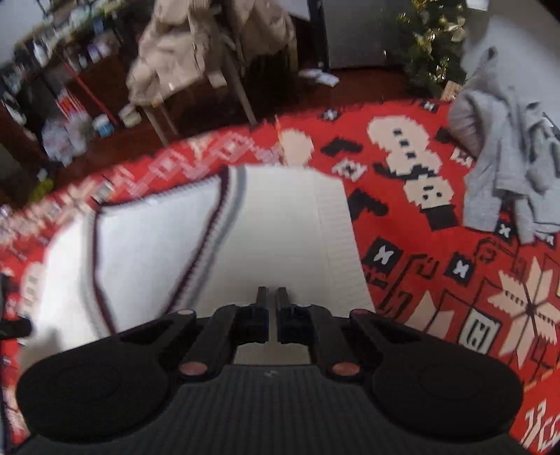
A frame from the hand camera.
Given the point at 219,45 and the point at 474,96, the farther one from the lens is the point at 219,45.
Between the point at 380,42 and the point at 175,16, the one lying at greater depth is the point at 380,42.
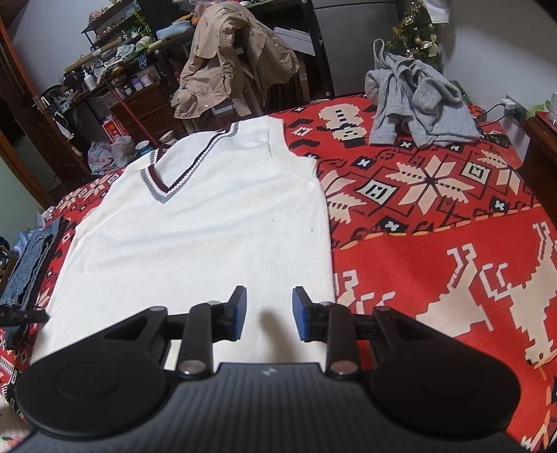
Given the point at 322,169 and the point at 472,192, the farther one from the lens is the point at 322,169.
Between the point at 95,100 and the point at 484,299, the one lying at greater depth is the point at 95,100.
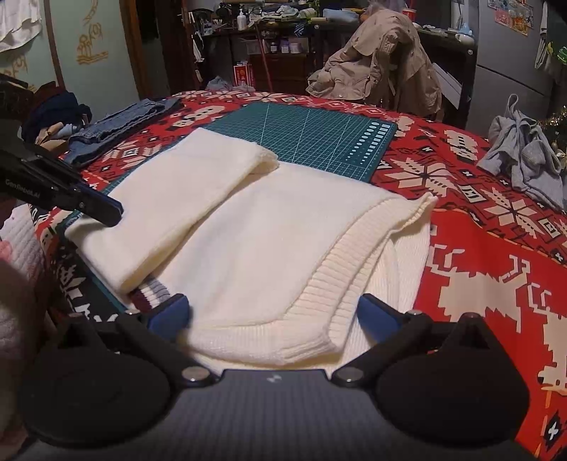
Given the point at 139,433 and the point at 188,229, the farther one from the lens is the point at 188,229.
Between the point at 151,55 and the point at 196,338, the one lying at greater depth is the point at 151,55.
